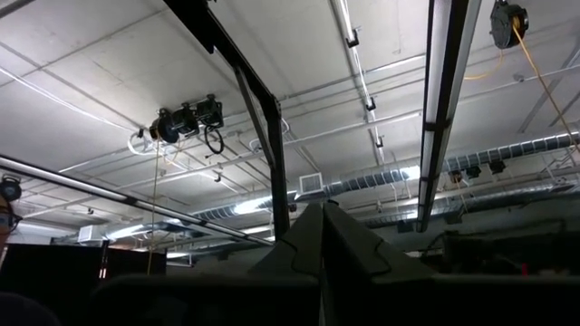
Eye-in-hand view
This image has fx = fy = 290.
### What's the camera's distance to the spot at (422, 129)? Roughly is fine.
The camera sees the spot at (422, 129) at a depth of 2.3 m.

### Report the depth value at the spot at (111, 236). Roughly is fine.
The spot at (111, 236) appears at a camera distance of 4.6 m.

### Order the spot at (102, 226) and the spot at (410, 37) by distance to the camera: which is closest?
Of the spot at (102, 226) and the spot at (410, 37), the lower depth value goes to the spot at (410, 37).

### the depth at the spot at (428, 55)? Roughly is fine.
The camera sees the spot at (428, 55) at a depth of 1.6 m.

